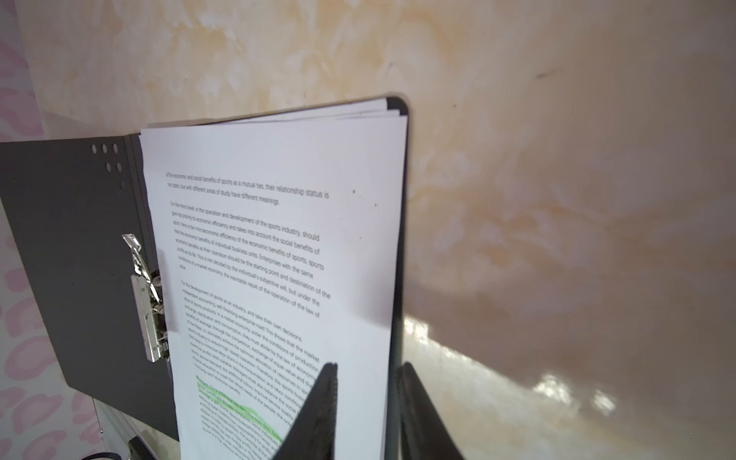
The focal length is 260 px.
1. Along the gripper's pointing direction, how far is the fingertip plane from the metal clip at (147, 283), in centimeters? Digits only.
12.0
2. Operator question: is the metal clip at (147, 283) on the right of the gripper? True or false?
false
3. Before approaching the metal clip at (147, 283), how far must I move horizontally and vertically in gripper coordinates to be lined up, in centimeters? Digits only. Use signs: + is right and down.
[-18.7, 5.2]
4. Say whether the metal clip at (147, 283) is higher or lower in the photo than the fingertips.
higher
